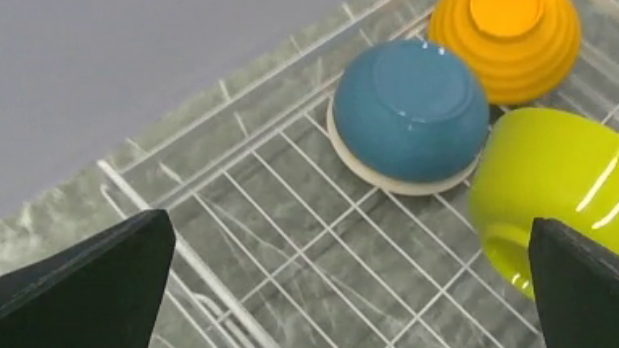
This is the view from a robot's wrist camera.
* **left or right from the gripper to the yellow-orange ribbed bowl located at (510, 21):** Right.
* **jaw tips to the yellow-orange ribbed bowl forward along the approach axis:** 305 millimetres.
